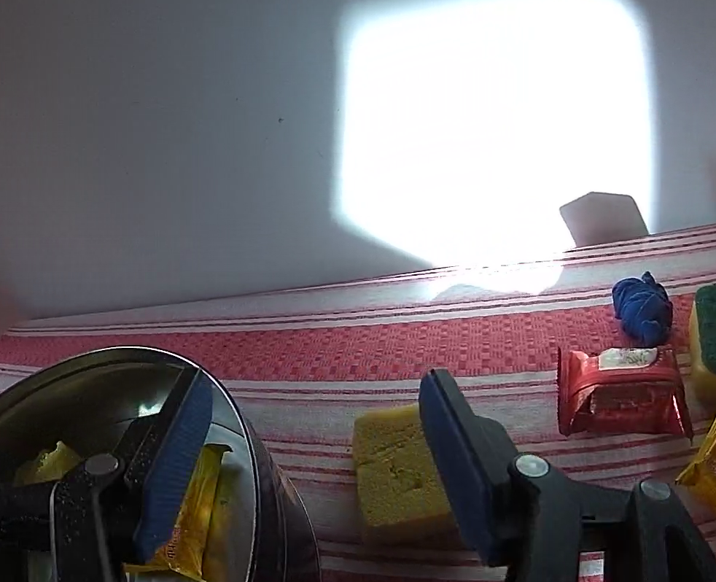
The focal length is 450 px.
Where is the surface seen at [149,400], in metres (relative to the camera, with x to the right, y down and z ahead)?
(-0.127, 0.070, 0.252)

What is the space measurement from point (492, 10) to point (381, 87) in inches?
3.72

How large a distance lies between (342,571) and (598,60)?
0.335 meters

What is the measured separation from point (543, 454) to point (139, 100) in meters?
0.371

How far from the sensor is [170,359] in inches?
8.96

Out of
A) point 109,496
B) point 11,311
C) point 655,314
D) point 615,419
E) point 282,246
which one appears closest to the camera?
point 109,496

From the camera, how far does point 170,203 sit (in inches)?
14.37

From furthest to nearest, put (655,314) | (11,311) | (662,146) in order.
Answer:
(11,311) → (662,146) → (655,314)

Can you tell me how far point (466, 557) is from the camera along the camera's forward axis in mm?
167

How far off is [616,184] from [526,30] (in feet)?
0.437

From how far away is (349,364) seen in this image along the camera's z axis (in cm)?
29.1

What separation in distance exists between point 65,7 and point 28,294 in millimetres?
387

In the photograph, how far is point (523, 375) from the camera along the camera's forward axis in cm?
24.3

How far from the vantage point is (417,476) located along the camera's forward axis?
0.606 ft

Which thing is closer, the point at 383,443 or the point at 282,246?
the point at 383,443

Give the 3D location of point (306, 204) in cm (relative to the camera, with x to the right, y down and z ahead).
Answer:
(-4.0, -6.8, 34.8)

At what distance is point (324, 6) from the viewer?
25.4 cm

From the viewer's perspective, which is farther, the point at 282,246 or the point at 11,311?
the point at 11,311

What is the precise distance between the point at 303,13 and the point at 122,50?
0.152 metres

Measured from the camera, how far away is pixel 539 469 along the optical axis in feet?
0.254

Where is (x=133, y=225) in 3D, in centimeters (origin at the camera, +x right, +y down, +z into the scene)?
(-21.2, -6.0, 38.6)

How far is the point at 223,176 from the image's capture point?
0.342 meters

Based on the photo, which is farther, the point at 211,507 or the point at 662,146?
the point at 662,146
